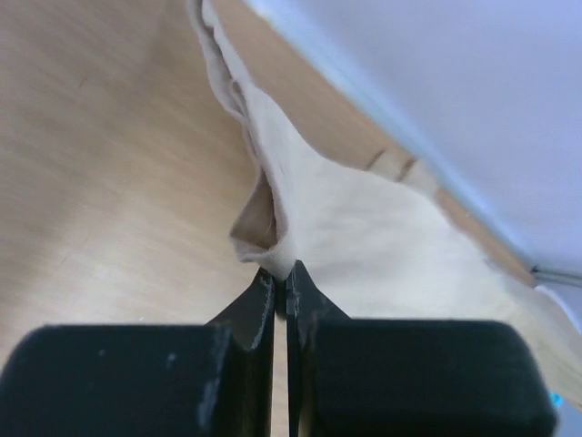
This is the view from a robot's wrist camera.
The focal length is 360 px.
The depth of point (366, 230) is 0.52 m.
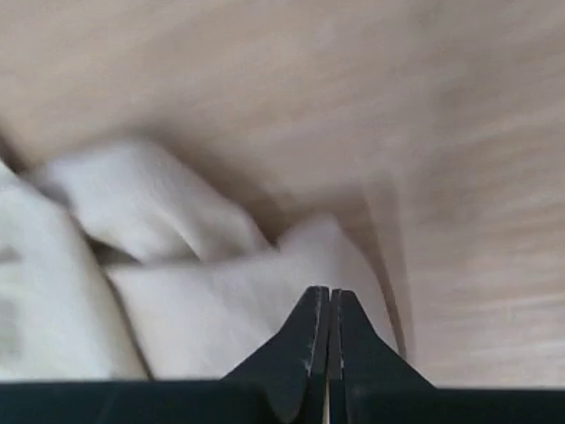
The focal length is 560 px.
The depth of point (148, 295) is 0.22 m.
